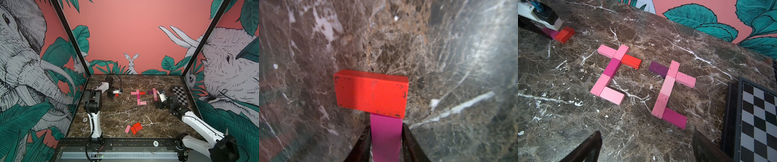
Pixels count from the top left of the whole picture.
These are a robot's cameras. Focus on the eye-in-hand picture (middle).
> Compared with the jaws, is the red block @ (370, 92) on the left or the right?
Left.
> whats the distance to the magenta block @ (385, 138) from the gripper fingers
10 mm.
